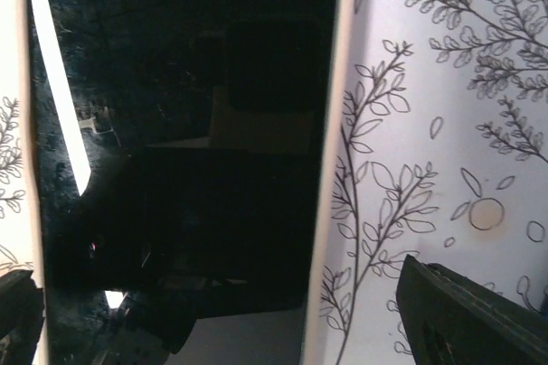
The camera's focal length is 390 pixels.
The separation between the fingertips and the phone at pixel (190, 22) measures 6.6 centimeters.
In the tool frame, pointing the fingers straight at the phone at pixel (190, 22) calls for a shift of 1.0 centimeters left and 5.9 centimeters up.
